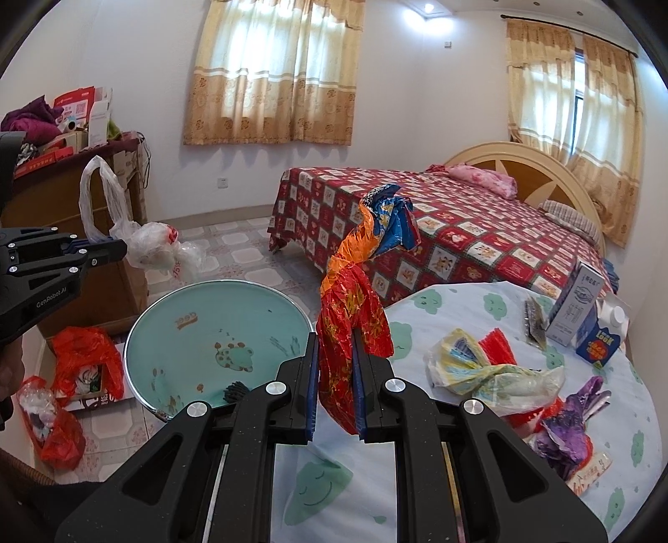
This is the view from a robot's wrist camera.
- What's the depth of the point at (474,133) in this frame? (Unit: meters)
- About 2.121 meters.
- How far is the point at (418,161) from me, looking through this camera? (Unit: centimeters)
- It's 278.5 centimeters away.
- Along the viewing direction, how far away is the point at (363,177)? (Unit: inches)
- Depth: 48.5 inches.
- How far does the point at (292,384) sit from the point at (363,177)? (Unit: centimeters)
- Around 127.7 centimeters, point to point.
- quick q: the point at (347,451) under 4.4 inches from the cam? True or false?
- False
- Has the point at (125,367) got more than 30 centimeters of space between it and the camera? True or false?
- False
